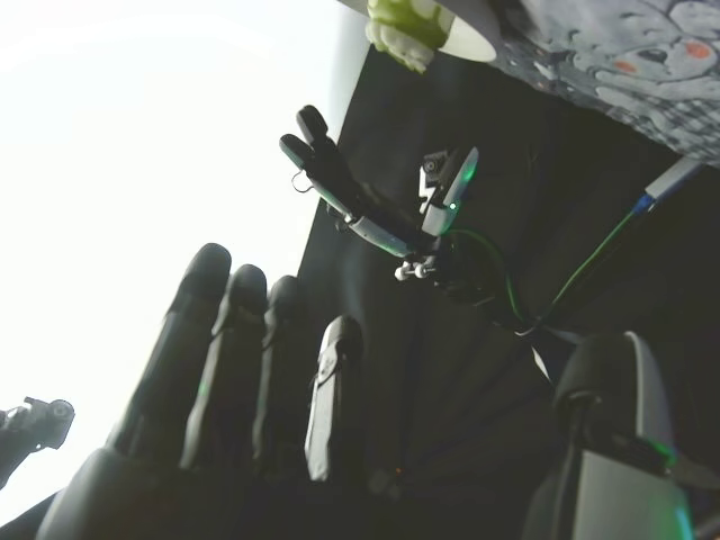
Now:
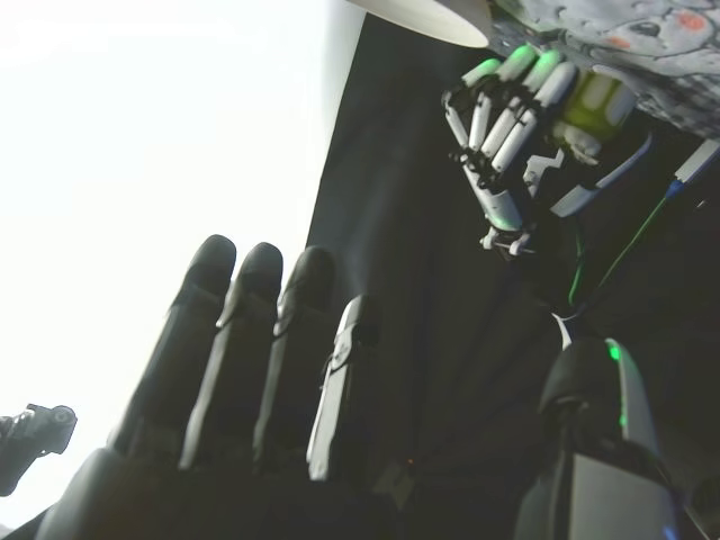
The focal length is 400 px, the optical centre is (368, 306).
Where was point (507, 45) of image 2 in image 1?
[514, 64]
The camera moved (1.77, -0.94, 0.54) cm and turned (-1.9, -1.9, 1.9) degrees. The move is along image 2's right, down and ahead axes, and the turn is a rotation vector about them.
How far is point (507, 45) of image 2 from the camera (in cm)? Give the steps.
Match in image 1: (514, 64)
Lens distortion: too large to triangulate
Depth ≈ 39.4 cm
